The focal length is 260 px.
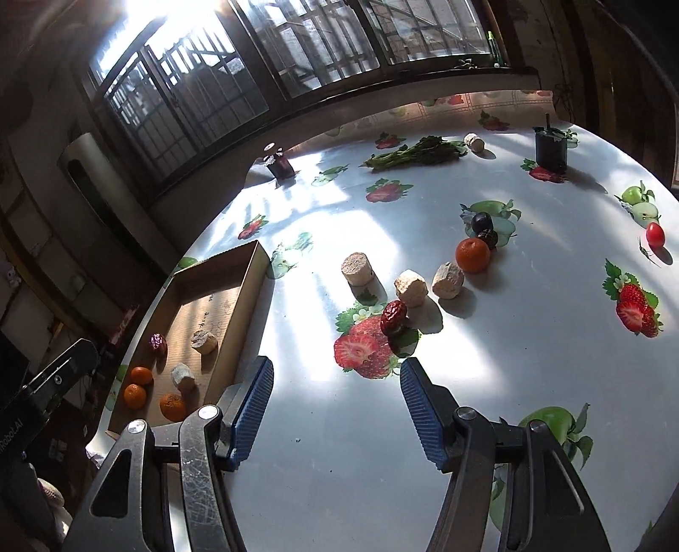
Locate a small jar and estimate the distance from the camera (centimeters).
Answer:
[280, 164], 61.4 centimeters

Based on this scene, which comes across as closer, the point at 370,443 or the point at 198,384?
the point at 370,443

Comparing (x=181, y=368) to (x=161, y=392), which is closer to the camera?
(x=181, y=368)

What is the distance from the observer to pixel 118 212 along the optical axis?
1.286m

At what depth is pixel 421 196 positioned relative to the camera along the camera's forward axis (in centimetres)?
32.8

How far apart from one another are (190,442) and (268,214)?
486 millimetres

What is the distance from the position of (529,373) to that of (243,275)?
0.362 meters

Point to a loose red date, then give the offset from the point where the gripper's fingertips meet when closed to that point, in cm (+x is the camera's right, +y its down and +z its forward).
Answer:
(393, 317), offset (4.4, -1.8, 7.0)

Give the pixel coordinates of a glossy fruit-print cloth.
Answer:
(340, 467)

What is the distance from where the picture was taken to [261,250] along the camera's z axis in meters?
0.342

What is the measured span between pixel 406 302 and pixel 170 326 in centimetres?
36.7

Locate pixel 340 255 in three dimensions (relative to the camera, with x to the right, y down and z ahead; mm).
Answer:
(6, -45, 308)

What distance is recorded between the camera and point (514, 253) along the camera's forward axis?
0.210m

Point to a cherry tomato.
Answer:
(655, 235)

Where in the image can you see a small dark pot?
(551, 150)

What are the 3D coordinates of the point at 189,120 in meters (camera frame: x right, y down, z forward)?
(-0.964, -1.143, 1.243)

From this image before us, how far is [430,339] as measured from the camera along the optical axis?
0.194 m

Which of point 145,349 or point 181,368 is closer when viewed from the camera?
point 181,368

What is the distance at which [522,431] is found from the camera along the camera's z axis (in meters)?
0.064

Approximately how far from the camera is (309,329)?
25.1cm

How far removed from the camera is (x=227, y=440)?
0.066m

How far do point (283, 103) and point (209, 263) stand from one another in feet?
4.131
